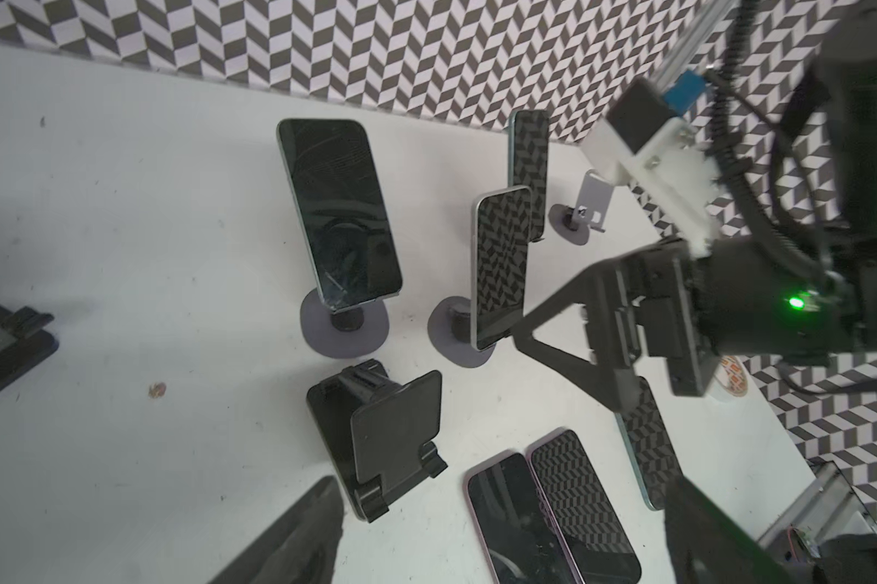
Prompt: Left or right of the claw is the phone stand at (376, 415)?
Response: left

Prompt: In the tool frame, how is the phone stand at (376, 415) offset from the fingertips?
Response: left by 7.4 cm, down by 9.2 cm, forward by 11.7 cm

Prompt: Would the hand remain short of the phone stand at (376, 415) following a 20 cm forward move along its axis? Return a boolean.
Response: false

